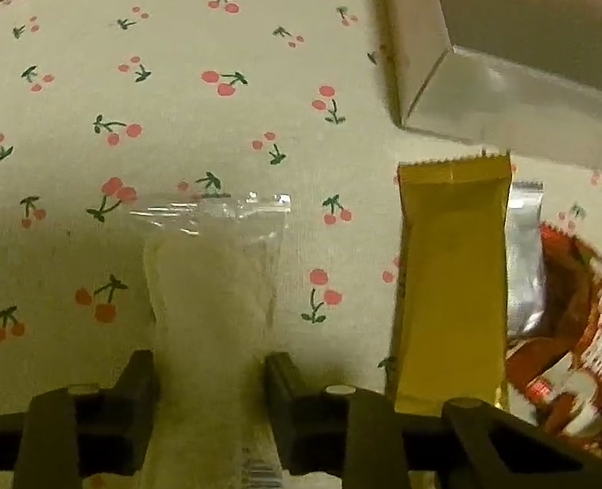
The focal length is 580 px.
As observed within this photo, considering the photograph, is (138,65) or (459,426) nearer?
(459,426)

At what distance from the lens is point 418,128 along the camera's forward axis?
0.22m

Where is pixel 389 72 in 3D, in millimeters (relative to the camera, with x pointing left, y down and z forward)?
(-39, -72, 233)

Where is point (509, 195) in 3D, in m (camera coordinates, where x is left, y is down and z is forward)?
(-0.076, -0.017, 0.199)

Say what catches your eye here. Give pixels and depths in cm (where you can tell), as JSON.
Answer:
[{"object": "clear-wrapped white snack packet", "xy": [211, 280]}, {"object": "gold packet", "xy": [450, 289], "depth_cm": 17.9}]

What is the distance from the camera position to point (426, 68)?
0.19 meters

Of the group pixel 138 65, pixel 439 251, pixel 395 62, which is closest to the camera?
pixel 439 251

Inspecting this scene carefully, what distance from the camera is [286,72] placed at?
0.726 ft

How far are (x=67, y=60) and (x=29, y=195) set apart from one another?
62 mm

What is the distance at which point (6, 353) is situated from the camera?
0.504ft

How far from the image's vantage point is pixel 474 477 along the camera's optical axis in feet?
0.25

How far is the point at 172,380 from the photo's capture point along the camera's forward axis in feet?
0.47

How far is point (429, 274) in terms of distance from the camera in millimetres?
184

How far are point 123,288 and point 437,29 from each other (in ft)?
0.45

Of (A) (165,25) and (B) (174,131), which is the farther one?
(A) (165,25)

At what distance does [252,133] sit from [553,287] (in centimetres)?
12.1

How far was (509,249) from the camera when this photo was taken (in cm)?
19.1

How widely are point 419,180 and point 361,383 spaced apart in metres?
0.08
